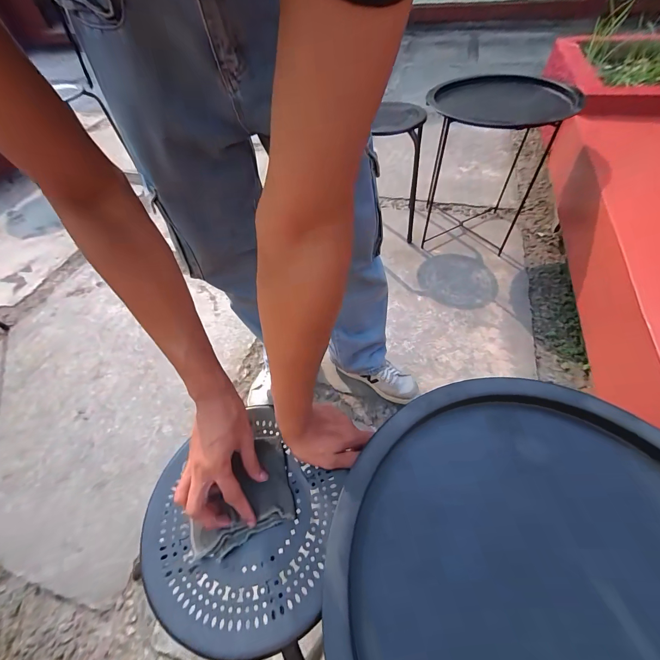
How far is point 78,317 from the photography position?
1241 millimetres

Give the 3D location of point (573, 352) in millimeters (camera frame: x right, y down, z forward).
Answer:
(790, 73, 1001)

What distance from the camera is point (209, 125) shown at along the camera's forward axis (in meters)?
0.47

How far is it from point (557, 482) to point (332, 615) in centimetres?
29.4

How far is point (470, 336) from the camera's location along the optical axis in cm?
106.7

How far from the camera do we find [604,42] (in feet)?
4.51

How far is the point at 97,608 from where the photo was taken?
706 mm

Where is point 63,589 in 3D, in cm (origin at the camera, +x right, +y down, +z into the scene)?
(-63.0, 61.4, 72.9)

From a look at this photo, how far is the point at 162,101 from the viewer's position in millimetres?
435

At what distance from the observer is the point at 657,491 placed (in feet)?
1.16

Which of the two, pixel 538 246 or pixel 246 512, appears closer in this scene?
pixel 246 512

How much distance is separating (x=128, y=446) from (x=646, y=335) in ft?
4.37

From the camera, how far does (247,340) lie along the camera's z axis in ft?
3.75

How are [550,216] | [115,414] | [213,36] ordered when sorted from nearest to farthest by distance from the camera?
1. [213,36]
2. [115,414]
3. [550,216]

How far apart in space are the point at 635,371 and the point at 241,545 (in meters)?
0.83

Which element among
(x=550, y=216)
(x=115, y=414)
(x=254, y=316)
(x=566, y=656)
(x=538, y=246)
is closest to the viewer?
(x=566, y=656)

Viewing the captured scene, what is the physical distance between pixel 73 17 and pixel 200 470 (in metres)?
0.59

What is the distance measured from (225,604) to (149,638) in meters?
0.55

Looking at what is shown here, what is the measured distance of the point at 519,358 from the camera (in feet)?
3.26

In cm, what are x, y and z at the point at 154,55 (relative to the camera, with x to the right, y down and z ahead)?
(-23.2, -36.3, 40.8)

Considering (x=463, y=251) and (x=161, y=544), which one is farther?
(x=463, y=251)

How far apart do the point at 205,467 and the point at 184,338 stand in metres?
0.16
